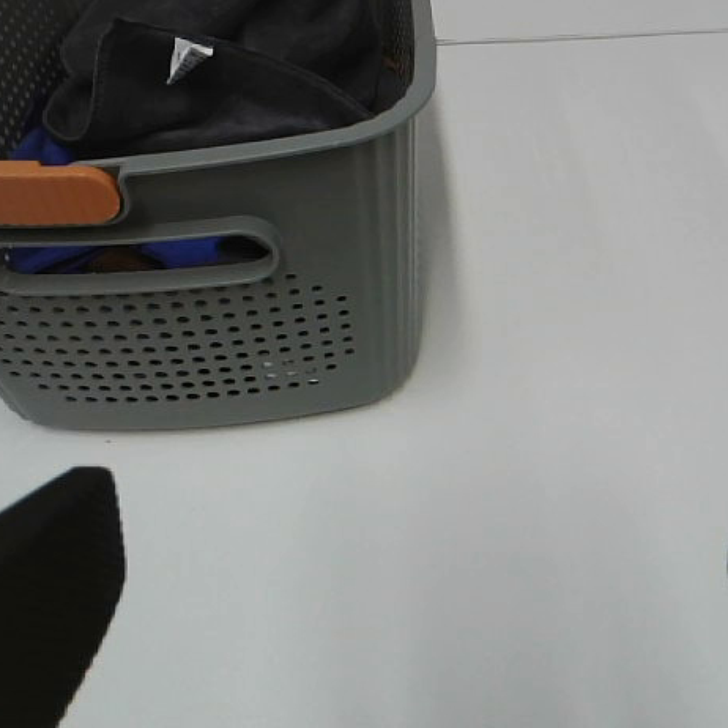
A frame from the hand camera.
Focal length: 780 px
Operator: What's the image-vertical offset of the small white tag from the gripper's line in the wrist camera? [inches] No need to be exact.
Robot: Nudge it 2 in up.
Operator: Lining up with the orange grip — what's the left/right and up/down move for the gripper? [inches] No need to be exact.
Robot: 6 in to the left and 1 in up.
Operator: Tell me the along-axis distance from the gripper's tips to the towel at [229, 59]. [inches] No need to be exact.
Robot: Approx. 15 in.
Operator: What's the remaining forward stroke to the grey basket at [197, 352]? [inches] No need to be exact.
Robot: I'd say 9 in.
